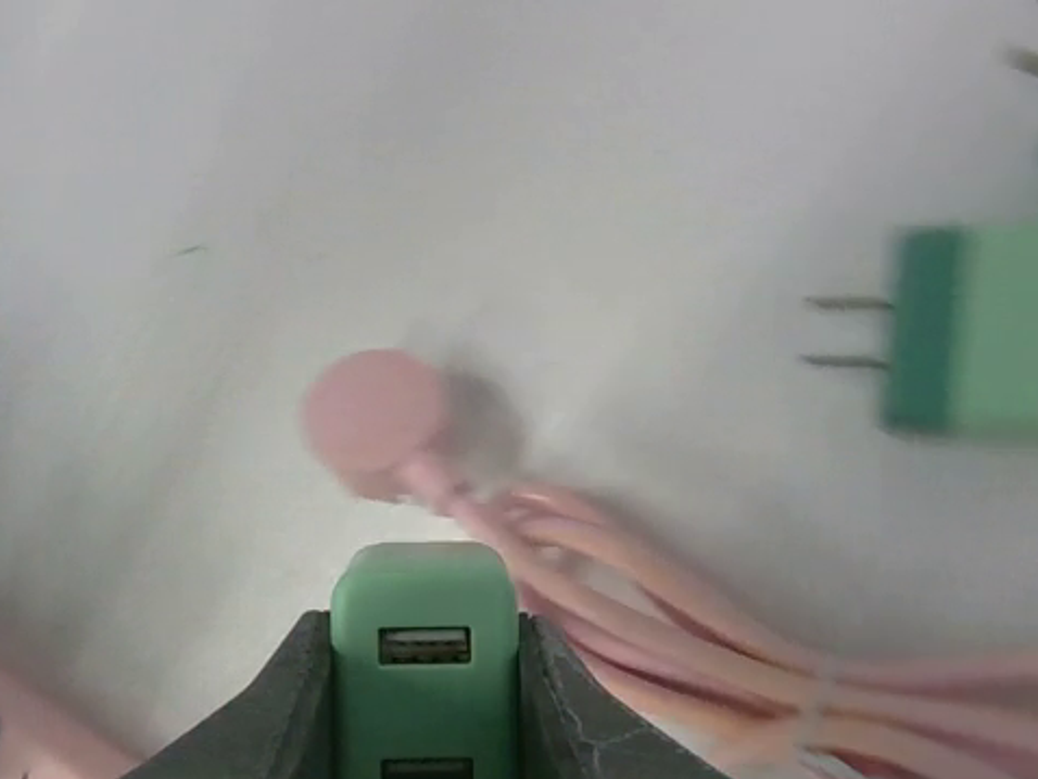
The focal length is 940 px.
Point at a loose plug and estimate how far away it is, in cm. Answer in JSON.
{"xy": [1023, 326], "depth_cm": 17.7}
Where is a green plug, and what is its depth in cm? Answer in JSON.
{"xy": [424, 695], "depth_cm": 12.5}
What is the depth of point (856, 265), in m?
0.216
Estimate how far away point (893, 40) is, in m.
0.213
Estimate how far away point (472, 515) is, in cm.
23.7
